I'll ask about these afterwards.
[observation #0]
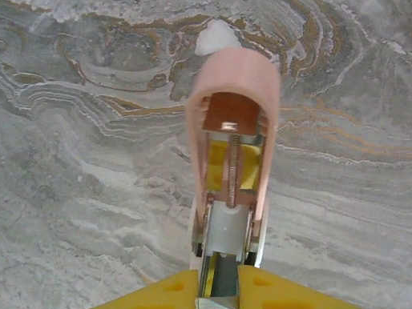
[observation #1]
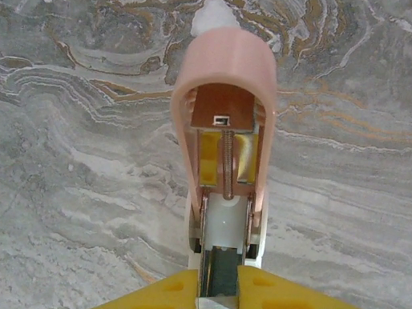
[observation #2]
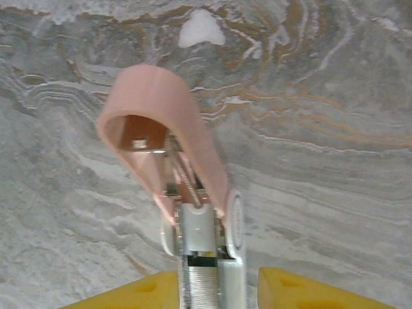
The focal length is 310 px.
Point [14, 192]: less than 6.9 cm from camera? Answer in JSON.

{"value": false}

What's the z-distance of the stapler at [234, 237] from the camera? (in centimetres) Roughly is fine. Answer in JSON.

{"value_cm": 11}

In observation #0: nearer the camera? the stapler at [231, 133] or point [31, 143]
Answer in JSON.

{"value": "stapler at [231, 133]"}

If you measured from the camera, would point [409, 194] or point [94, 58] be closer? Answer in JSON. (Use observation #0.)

{"value": "point [409, 194]"}

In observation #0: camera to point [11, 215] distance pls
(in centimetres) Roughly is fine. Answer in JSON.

{"value_cm": 15}

